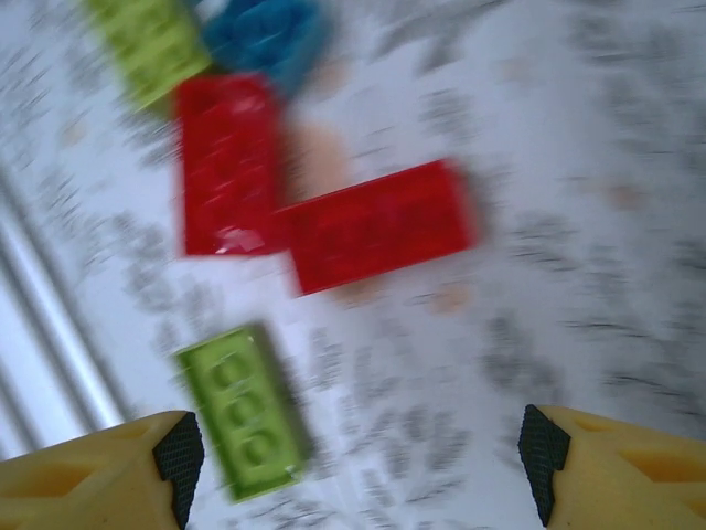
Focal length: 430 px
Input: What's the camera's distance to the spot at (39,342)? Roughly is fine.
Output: Approx. 0.18 meters.
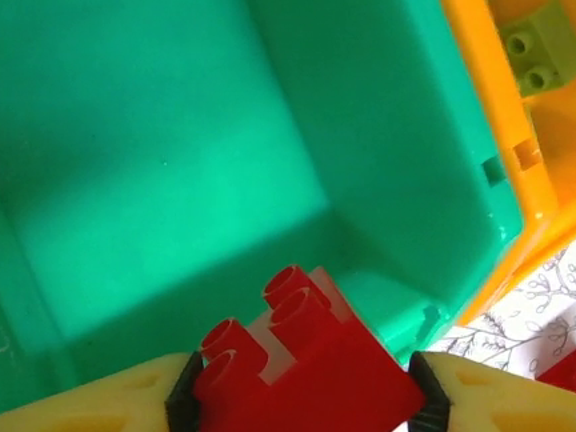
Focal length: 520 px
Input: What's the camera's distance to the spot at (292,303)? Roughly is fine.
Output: Approx. 0.09 meters.
